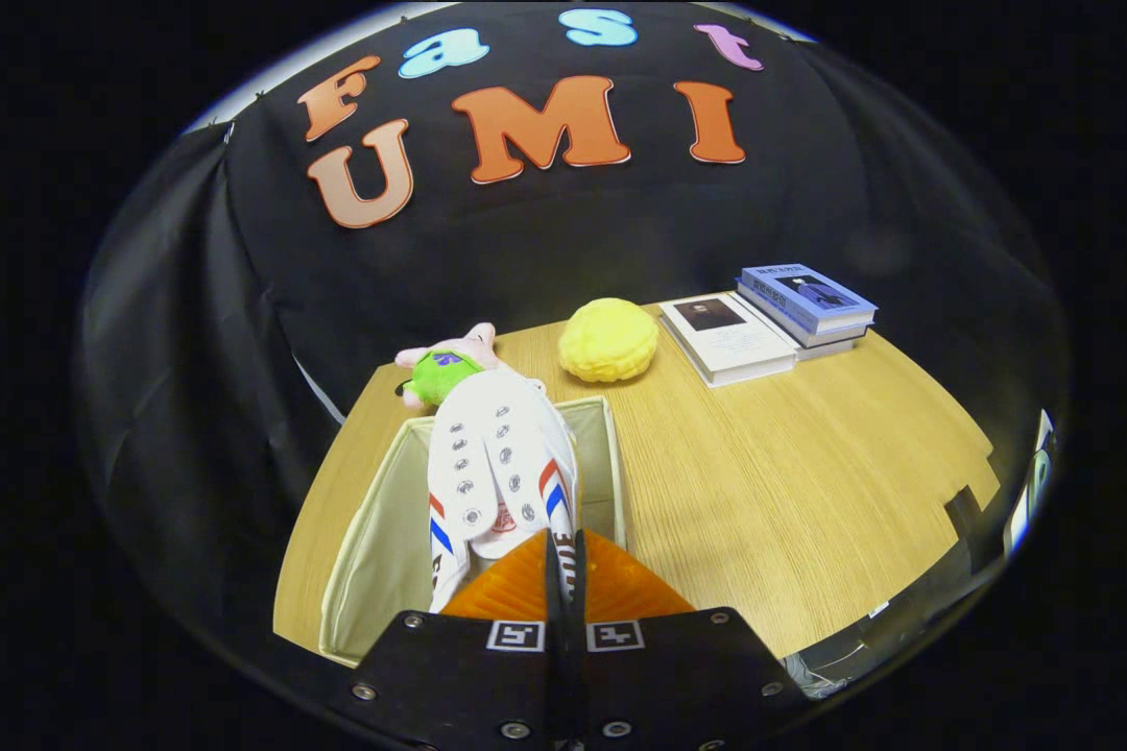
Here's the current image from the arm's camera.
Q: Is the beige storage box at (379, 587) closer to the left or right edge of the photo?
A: Left
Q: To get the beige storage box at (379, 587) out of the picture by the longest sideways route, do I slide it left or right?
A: Right
